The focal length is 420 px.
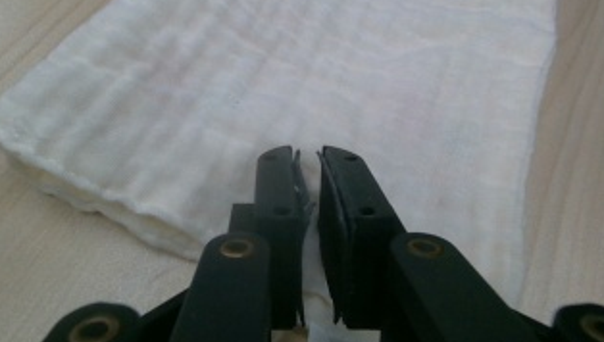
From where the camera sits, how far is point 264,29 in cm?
13.3

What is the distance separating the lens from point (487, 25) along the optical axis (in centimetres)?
16.2

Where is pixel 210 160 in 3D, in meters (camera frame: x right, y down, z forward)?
(-0.021, -0.002, 0.095)

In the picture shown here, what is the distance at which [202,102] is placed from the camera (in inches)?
4.06

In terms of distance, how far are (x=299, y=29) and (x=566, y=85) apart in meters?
0.10

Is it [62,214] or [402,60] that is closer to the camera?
[62,214]

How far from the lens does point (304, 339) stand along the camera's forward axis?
0.296ft

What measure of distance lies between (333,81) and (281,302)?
0.226 feet

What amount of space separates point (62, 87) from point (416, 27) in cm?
12.1

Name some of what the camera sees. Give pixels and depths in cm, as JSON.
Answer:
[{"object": "cloth", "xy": [320, 70], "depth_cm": 12.4}]

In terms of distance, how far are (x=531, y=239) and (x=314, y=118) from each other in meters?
0.07

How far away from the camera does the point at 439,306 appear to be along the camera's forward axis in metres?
0.06

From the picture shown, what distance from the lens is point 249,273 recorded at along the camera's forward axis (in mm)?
62

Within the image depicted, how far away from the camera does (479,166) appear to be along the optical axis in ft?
0.44

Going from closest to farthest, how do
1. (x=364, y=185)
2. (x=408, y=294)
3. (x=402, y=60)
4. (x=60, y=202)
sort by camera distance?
(x=408, y=294) < (x=364, y=185) < (x=60, y=202) < (x=402, y=60)

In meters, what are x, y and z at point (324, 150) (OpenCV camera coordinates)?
(0.005, -0.005, 0.099)

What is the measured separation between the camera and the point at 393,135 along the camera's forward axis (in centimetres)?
11.6
